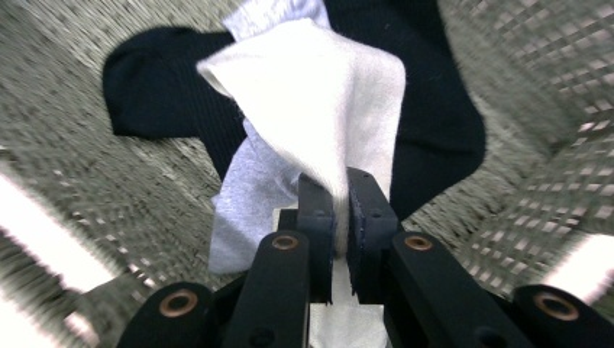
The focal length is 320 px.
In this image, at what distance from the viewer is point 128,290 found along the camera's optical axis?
0.468 ft

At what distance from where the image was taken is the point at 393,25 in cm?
20.9

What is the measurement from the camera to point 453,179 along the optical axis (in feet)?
0.697

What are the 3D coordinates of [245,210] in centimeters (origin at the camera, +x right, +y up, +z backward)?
(-3.7, -2.3, -19.3)

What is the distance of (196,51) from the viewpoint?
205 mm

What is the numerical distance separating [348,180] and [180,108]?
15.3 centimetres

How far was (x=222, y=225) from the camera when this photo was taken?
196 mm

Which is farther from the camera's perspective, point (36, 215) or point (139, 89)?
point (139, 89)

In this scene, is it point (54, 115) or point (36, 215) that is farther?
point (54, 115)

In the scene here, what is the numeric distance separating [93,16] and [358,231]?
0.243 metres

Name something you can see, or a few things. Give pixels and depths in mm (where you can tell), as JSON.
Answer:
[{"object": "white sock", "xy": [326, 109]}, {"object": "black sock", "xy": [158, 80], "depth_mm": 206}, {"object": "light grey sock", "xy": [251, 196], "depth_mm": 191}]

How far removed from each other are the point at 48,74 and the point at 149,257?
0.495 feet

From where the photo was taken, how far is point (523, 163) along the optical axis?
21.5 cm

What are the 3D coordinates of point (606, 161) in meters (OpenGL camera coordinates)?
(0.160, 0.006, -0.167)

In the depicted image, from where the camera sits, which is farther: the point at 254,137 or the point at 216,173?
the point at 216,173

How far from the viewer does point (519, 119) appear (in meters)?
0.214

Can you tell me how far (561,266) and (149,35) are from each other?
0.265 m

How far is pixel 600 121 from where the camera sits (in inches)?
7.62
